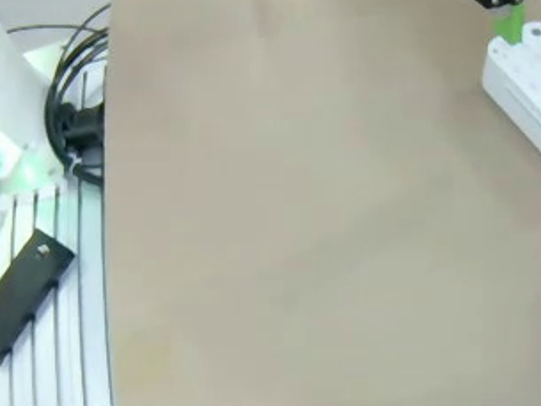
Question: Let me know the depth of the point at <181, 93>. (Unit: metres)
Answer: It's roughly 0.588 metres from the lens.

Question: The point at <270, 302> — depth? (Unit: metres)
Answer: Estimated at 0.469 metres.

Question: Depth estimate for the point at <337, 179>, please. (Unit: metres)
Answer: About 0.510 metres from the camera.

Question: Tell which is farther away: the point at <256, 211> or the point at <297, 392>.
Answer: Looks like the point at <256, 211>.

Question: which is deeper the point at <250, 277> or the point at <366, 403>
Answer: The point at <250, 277> is further away.

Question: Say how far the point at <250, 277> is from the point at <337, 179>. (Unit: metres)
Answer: Estimated: 0.104 metres.

